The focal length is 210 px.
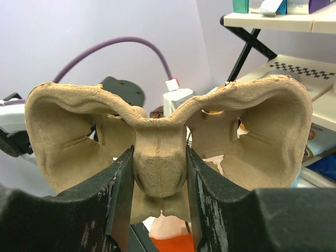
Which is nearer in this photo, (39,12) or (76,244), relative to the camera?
(76,244)

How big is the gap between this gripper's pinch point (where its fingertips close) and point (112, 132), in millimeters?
57

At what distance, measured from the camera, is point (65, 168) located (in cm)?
17.0

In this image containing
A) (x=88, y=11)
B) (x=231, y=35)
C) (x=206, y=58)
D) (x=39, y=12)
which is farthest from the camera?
(x=206, y=58)

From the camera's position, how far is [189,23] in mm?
930

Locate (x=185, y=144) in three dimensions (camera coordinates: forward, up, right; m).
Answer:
(0.143, -0.012, 0.011)

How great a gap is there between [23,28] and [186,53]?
645mm

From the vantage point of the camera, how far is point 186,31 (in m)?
0.939

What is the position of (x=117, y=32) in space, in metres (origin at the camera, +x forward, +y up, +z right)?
(0.769, 0.354, -0.196)

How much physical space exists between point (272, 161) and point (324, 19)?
33.5 cm

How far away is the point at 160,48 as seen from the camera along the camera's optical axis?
89.5cm

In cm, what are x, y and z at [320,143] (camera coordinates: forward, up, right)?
(59.0, -4.8, 43.7)

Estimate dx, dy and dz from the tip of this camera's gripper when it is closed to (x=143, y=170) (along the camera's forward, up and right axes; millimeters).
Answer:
(-15, -9, -11)

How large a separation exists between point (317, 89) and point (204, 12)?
2.003ft

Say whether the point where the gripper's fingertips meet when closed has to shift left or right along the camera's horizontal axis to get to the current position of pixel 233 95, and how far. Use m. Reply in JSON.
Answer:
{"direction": "right", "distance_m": 0.043}

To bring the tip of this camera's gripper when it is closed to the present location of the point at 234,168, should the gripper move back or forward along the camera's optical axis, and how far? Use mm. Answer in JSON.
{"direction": "forward", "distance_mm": 33}

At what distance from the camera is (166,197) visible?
0.504ft

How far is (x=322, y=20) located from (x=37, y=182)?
992 mm

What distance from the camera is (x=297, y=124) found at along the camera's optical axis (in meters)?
0.142

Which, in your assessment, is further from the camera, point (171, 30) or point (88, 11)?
point (171, 30)

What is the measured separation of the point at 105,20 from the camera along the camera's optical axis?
0.732 m

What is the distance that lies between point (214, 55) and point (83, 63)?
2.020ft

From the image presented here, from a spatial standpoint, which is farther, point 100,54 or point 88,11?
point 100,54

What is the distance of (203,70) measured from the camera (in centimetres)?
108.3

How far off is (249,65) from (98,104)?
900 mm

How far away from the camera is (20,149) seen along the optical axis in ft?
1.542

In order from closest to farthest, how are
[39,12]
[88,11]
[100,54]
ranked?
[39,12] < [88,11] < [100,54]
